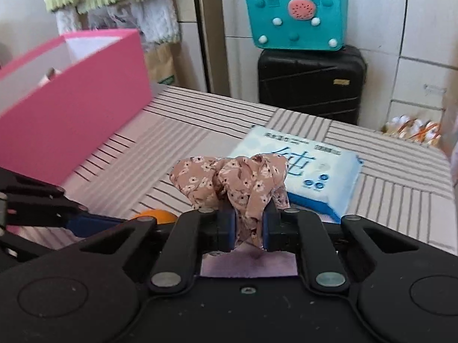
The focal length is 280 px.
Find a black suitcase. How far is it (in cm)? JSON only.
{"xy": [311, 80], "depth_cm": 84.9}
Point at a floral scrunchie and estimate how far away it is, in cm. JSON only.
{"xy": [231, 181], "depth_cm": 12.6}
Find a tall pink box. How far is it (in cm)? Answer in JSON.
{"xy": [65, 95], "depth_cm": 24.4}
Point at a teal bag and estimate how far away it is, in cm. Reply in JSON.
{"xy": [295, 16], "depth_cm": 76.9}
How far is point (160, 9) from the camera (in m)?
1.161
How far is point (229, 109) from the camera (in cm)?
36.7
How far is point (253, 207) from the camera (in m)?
0.121
